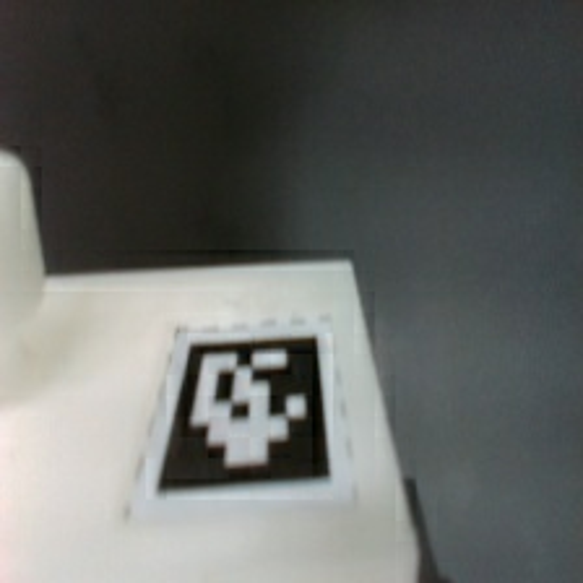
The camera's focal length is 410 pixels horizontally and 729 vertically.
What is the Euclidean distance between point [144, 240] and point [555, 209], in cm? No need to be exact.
13 cm
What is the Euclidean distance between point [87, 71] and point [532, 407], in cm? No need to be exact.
16 cm
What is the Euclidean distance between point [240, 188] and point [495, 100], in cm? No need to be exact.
8 cm
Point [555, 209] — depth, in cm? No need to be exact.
14 cm
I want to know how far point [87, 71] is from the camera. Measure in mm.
120 mm
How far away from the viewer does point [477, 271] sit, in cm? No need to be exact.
14 cm
